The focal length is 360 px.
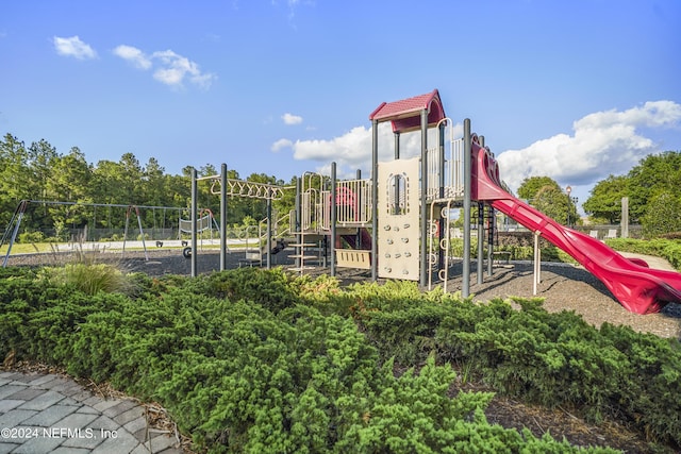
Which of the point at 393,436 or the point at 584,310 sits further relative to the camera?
the point at 584,310

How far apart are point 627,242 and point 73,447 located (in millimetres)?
20152

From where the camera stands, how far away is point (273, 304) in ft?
14.8

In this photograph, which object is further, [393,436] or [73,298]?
[73,298]

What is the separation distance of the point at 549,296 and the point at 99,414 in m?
7.05

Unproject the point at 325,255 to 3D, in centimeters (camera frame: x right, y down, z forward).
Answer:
(-47, 88, 1110)

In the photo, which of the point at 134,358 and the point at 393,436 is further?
the point at 134,358

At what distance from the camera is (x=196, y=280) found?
4926 millimetres

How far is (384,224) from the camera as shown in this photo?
7.57 meters

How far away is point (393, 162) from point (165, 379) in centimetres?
627

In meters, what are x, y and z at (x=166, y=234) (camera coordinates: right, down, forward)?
(-16.17, 0.69, 33.62)

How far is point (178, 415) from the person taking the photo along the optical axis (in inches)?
75.1

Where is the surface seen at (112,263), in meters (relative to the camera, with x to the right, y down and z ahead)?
(-3.12, 0.49, 4.94)

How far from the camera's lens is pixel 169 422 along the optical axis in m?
2.25

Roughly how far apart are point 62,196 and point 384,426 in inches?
1561

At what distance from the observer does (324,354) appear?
2398mm

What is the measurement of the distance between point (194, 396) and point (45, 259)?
18.3 feet

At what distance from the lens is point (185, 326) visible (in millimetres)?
2648

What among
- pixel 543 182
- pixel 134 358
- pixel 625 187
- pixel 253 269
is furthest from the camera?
pixel 543 182

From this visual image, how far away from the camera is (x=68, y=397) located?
8.69 ft

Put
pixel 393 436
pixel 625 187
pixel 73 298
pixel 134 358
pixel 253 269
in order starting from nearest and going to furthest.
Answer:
pixel 393 436
pixel 134 358
pixel 73 298
pixel 253 269
pixel 625 187

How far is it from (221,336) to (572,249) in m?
6.15

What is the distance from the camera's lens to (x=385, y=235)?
757 centimetres
